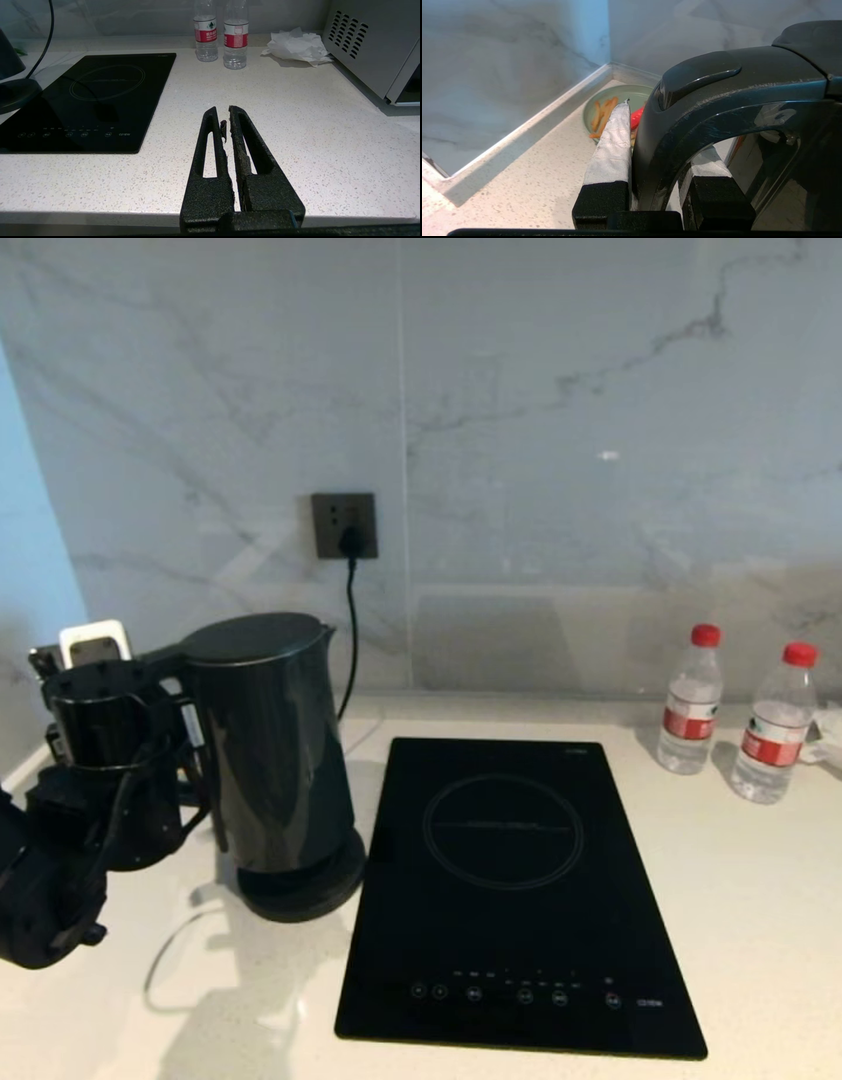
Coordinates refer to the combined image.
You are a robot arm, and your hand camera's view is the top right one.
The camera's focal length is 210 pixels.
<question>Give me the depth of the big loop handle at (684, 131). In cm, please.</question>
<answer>Looks like 7.7 cm.</answer>
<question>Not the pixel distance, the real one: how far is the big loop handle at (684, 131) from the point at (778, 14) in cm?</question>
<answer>Roughly 34.7 cm in a straight line.</answer>
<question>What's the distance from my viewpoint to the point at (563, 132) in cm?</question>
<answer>Looks like 43.2 cm.</answer>
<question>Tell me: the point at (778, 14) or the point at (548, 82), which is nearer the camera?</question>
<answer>Should be the point at (778, 14).</answer>
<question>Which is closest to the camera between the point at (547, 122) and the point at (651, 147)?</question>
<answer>That would be the point at (651, 147).</answer>
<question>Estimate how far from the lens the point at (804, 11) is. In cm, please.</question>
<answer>Around 29.9 cm.</answer>
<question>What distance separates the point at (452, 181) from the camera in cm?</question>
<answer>The camera is 29.7 cm from the point at (452, 181).</answer>
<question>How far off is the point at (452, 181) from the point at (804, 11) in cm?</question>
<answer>Estimated: 55.2 cm.</answer>
